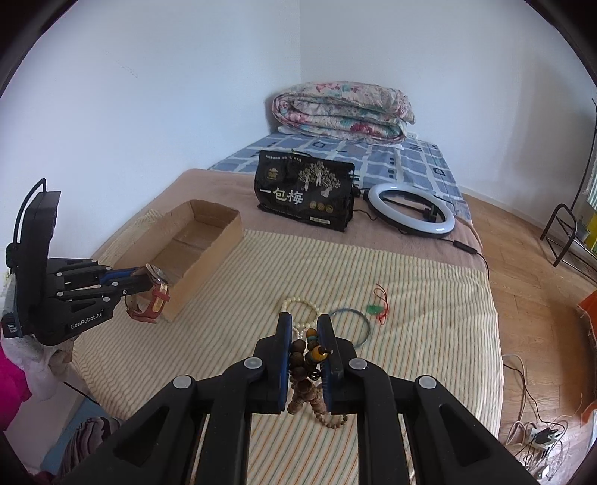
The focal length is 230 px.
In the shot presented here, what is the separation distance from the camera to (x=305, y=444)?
0.705 feet

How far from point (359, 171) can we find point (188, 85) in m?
0.721

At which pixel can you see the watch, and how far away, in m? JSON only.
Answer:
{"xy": [156, 287], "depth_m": 0.181}

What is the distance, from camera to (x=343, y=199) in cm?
45.7

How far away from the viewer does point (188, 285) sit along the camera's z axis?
35.2 cm

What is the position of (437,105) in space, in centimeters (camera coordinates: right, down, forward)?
(90.9, -102.1, 106.6)

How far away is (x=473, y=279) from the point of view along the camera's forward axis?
0.387 m

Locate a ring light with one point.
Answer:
(410, 214)

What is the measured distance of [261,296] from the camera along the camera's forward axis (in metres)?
0.378

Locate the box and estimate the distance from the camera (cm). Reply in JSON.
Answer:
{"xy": [197, 243], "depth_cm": 46.7}

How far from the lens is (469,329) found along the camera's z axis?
30.8 centimetres

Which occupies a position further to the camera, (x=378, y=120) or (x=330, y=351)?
(x=378, y=120)

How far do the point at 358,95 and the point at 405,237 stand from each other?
2.737ft

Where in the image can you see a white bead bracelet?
(300, 304)

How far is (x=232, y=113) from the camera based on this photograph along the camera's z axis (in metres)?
0.859

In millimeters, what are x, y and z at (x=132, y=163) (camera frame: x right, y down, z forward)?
(-513, -293, 520)

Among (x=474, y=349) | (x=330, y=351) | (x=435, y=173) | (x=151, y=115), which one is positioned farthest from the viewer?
(x=435, y=173)

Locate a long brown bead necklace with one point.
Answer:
(304,364)

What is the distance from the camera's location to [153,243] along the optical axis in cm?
42.9

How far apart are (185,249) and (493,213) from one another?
6.093 feet

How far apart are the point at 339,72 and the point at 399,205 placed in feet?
4.158

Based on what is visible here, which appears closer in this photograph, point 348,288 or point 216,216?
point 348,288
